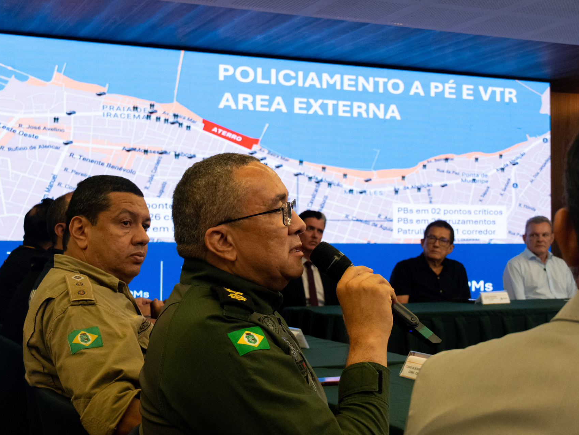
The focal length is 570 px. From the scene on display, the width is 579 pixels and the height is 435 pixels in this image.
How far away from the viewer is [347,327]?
1111 millimetres

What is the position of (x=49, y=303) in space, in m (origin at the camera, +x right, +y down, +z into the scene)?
(-0.65, 0.23, 1.52)

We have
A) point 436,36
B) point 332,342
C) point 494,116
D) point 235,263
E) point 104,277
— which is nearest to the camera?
point 235,263

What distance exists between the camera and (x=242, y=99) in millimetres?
5819

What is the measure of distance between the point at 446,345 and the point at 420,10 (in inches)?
114

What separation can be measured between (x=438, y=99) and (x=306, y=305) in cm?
345

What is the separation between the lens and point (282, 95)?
5953 mm

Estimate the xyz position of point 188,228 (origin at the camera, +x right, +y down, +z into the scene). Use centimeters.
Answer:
(-21, 2, 116)

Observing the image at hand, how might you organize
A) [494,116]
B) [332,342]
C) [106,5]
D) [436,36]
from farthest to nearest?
1. [494,116]
2. [436,36]
3. [106,5]
4. [332,342]

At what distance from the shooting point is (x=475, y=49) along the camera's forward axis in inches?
236

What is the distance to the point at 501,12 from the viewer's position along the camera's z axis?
4.99 m

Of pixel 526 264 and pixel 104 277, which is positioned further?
pixel 526 264

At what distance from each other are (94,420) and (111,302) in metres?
0.48

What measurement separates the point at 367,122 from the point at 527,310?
9.68ft

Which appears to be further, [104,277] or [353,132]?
[353,132]

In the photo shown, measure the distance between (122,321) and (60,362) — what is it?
0.62ft

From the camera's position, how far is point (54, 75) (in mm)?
5262

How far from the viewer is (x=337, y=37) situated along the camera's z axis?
18.3 ft

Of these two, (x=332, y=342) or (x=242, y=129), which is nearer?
(x=332, y=342)

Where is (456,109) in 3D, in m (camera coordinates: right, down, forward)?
(1.92, -1.24, 6.56)

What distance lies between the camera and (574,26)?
536 centimetres

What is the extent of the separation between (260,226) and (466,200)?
5848mm

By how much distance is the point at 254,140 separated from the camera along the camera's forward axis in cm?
586
